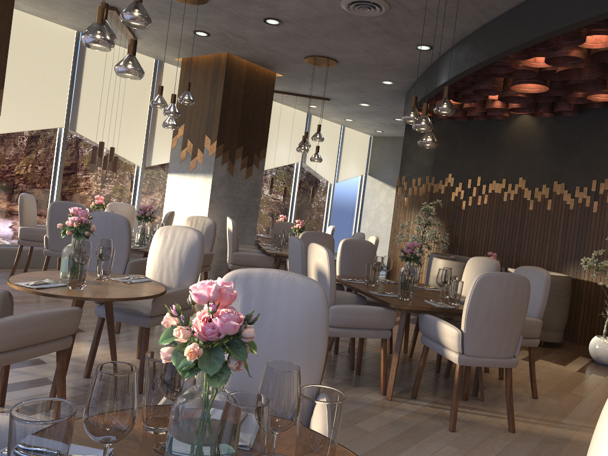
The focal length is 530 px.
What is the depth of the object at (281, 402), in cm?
107.5
